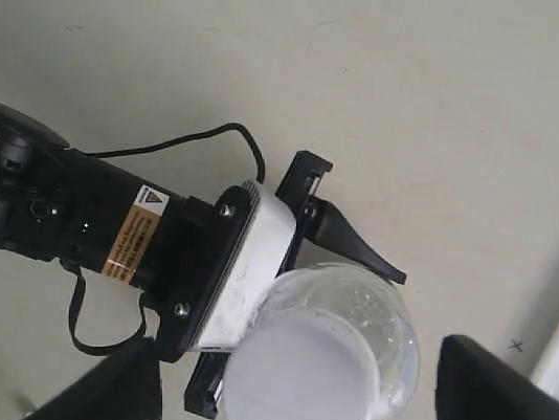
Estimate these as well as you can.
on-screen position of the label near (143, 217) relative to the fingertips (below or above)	above
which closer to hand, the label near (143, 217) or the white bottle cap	the white bottle cap
